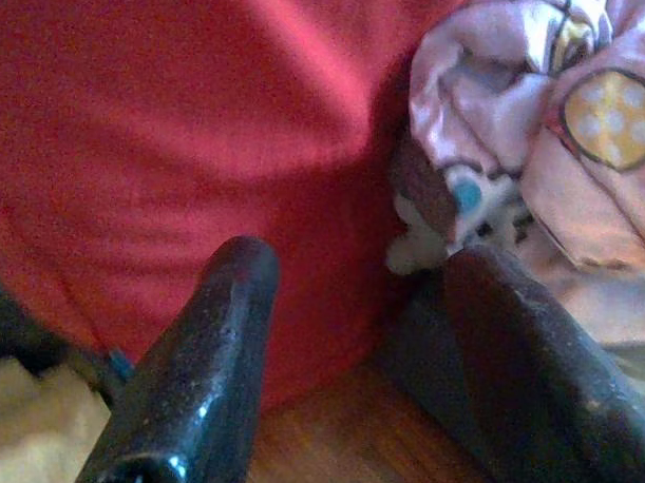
Query: What's the distance to pixel 176,271 from the camera position? In cm, please. Answer in JSON.
Result: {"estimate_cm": 30.9}
Query: in the picture how much farther away pixel 496,192 is than pixel 115,89
In cm, please. Answer in JSON.
Result: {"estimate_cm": 14.5}
Query: 20 cm — is pixel 470,291 closer than that to the camera? Answer in JSON.
Result: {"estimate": true}
Query: How far away does pixel 405,123 sit from the point where this was shot? In cm, please. Answer in JSON.
Result: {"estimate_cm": 35.8}
Query: How far away does pixel 524,337 sit from the point where this was shot? In cm, please. Answer in JSON.
Result: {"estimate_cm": 6.7}
Query: Any idea how far pixel 496,192 is from pixel 115,89? In cm, please. Answer in JSON.
Result: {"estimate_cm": 26.5}
Query: Could you estimate how far pixel 523,302 is from the camera? In cm, please. Answer in JSON.
Result: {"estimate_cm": 7.1}
